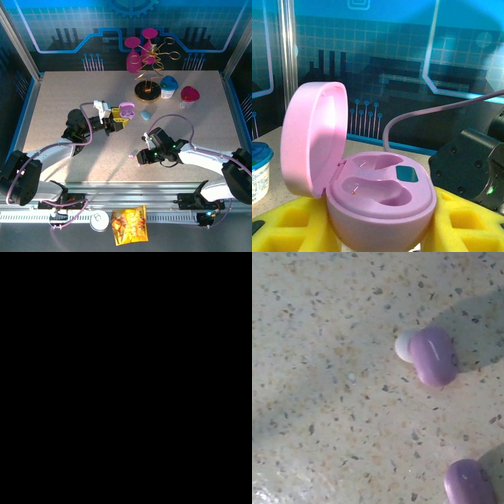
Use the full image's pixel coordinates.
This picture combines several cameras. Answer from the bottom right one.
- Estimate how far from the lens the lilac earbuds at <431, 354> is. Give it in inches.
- Roughly 4.9 in.
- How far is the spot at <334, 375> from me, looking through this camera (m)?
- Its depth is about 0.171 m.
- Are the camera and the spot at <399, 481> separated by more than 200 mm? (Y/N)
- N.
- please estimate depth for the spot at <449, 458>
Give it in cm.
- Depth: 13.5 cm.
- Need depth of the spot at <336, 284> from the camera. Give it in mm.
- Approximately 169 mm.
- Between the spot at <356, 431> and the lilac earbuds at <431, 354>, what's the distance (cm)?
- That's roughly 5.7 cm.
